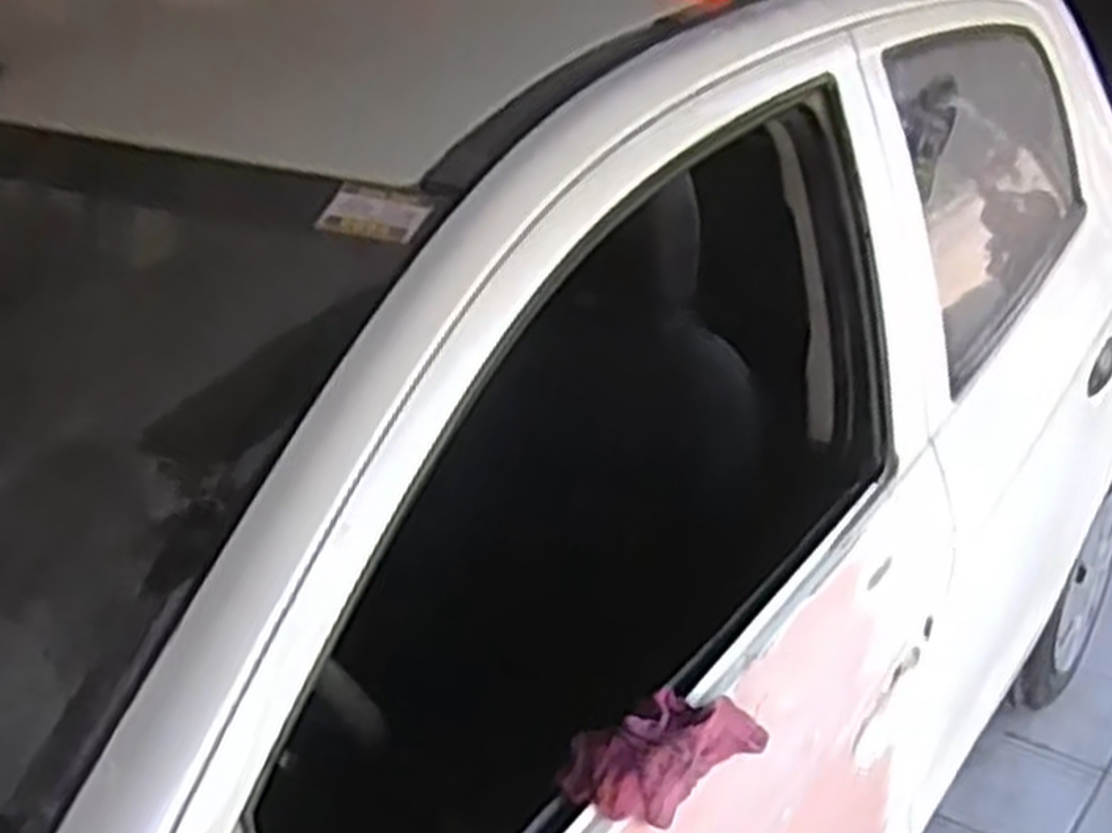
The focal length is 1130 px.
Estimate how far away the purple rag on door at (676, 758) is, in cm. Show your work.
Endpoints: (593, 808), (729, 698)
Actual size: about 14.3 cm
Size in the image = sqrt((729 - 593)^2 + (808 - 698)^2) = 175 px
Depth = focal length * actual size / size in the image = 1130 * 14.3 / 175 = 92.3 cm
